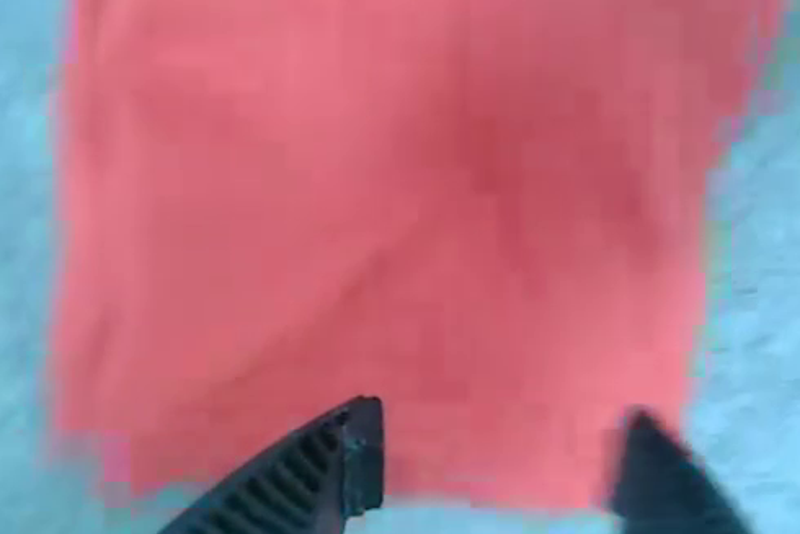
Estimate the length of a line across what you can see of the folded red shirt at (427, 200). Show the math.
Real size ≈ 16.6 cm
Edge pixels: (56, 189), (703, 209)
Size in pixels = √((703 - 56)² + (209 - 189)²) = 647 px
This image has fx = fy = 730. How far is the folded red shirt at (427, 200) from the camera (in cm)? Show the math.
Distance from the camera = focal length · real size / size in pixels = 730 · 16.6 / 647 = 18.7 cm
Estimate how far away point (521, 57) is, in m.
0.18
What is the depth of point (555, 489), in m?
0.22
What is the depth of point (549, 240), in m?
0.20
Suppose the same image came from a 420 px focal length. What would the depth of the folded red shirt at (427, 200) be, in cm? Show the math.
Distance from the camera = focal length · real size / size in pixels = 420 · 16.6 / 647 = 10.8 cm
